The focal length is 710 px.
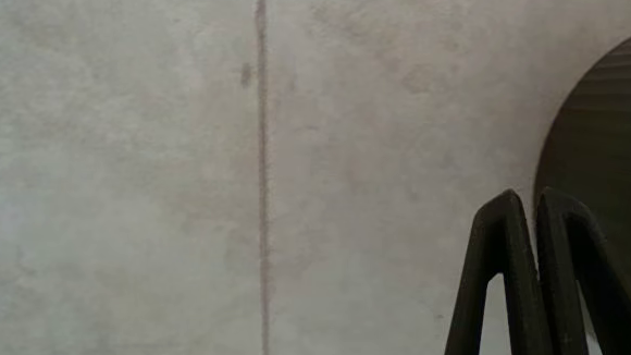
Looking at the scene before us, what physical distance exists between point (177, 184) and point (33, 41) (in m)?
0.081

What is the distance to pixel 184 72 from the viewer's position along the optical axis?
0.342 m

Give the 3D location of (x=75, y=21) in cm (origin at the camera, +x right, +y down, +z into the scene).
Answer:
(-9.8, -6.5, 33.6)

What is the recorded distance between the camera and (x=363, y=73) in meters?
0.350

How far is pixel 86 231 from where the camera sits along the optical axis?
1.138ft

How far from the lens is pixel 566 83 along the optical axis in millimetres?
360

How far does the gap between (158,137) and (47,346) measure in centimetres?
11.0

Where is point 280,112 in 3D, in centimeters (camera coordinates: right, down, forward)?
(-1.5, -3.0, 34.9)

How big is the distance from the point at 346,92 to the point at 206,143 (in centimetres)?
6.9

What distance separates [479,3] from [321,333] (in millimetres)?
184

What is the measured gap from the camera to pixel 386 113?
0.353 meters

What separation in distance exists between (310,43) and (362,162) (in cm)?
6.1

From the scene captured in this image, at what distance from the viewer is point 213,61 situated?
0.343m

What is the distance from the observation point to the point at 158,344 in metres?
0.357

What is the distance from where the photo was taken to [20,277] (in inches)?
13.66

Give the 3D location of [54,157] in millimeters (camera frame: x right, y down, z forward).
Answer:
(-110, -7, 342)

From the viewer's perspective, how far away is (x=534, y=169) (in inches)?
14.33

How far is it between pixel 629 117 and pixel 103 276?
9.71 inches
